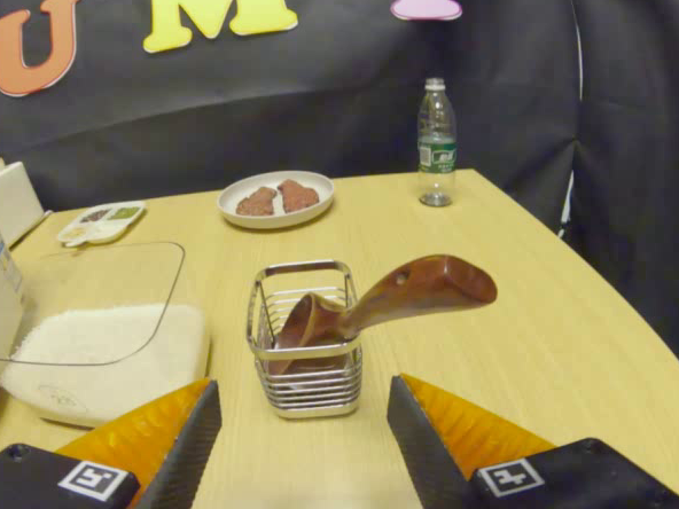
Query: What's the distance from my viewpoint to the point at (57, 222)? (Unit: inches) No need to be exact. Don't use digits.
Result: Twenty-six inches
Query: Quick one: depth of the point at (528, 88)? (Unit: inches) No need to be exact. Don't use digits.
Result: Thirty inches
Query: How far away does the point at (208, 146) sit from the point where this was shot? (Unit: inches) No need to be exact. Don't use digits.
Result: Thirty inches
